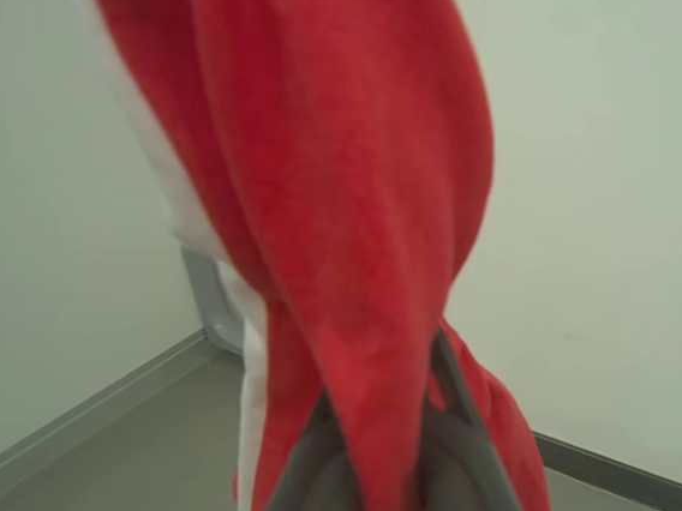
Depth reading at the surface at [126, 355]? (Unit: inches)
=> 37.2 in
Depth reading at the surface at [585, 84]? (Unit: inches)
=> 20.7 in
Depth reading at the surface at [554, 224]? (Unit: inches)
=> 23.6 in
Depth reading at the surface at [223, 422]? (Unit: inches)
=> 36.0 in
Depth reading at the surface at [558, 157]? (Unit: inches)
=> 22.4 in
Depth reading at the surface at [52, 425]? (Unit: inches)
=> 34.4 in
Distance between the surface at [52, 425] and the surface at [616, 176] please
(Unit: inches)
=> 31.9 in
How far away does the surface at [616, 176] sit from the point where this was shot? (Unit: inches)
=> 21.1 in
